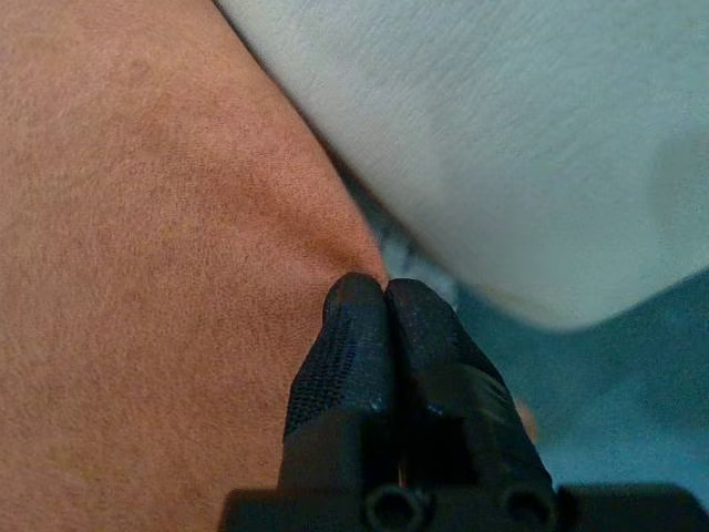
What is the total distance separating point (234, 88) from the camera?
11.6 cm

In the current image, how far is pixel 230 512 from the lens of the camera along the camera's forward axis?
5.3 centimetres

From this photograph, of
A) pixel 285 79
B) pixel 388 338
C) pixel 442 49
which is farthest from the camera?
pixel 285 79

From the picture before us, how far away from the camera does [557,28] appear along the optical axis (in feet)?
0.284

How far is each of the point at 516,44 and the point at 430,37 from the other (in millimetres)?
18

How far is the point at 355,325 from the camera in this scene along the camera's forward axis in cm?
7.2

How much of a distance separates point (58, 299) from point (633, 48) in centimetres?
12.8

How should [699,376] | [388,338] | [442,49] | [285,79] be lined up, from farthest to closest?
[699,376], [285,79], [442,49], [388,338]

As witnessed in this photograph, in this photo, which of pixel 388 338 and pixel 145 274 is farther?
pixel 145 274

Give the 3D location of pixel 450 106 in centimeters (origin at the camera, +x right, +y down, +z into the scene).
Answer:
(2.2, -3.5, 10.1)

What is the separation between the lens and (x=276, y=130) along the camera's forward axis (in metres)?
0.114

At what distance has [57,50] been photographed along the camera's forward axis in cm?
11.5

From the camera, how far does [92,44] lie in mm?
116

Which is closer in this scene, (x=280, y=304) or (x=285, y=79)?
(x=280, y=304)

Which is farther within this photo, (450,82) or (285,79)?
(285,79)

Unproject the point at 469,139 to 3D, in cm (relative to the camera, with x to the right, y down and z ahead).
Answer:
(2.6, -2.8, 10.3)

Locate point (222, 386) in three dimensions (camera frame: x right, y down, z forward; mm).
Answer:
(-27, 25, 92)

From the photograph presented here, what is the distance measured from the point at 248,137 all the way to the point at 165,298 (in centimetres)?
4.3

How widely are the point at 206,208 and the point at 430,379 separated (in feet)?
0.225

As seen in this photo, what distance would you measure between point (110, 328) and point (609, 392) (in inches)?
11.35

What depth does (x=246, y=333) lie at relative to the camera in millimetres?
96

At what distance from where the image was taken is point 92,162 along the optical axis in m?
0.106
